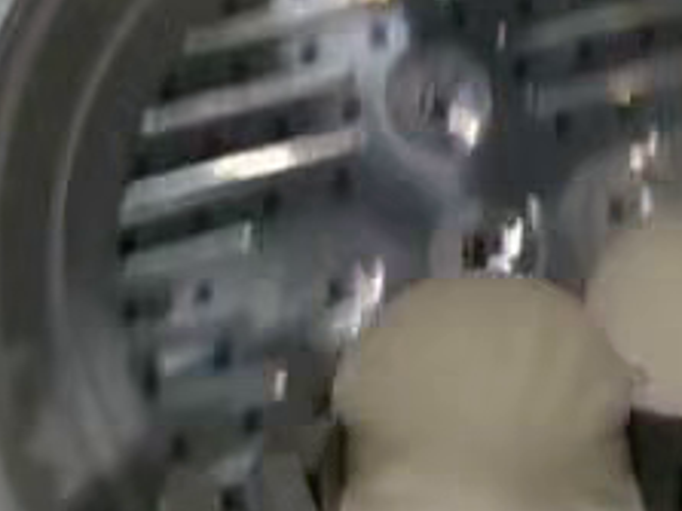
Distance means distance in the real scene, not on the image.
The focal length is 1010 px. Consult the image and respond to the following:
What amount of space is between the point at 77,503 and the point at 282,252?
0.344ft

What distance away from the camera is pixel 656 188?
1.139 ft

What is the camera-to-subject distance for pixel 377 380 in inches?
8.98

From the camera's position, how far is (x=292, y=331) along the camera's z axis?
13.72 inches

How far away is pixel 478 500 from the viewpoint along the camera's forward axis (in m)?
0.211

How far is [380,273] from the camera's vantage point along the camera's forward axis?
13.79 inches

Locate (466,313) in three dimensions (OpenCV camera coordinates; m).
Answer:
(0.029, 0.013, 0.227)

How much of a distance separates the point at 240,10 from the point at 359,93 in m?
0.050

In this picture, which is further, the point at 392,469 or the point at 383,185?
the point at 383,185

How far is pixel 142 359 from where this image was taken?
0.347m

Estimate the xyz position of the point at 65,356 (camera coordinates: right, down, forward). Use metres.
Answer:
(-0.083, 0.031, 0.323)

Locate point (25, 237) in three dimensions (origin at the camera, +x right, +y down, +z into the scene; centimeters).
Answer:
(-9.0, -0.6, 30.5)

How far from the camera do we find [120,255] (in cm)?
34.9

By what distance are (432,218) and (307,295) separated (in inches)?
1.99

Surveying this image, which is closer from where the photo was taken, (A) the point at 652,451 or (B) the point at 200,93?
(A) the point at 652,451

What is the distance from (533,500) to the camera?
0.211 metres

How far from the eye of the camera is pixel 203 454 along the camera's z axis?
34.3 cm

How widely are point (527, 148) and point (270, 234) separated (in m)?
0.095

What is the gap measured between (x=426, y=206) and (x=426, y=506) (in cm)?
15.7

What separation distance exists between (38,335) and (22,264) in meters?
0.022
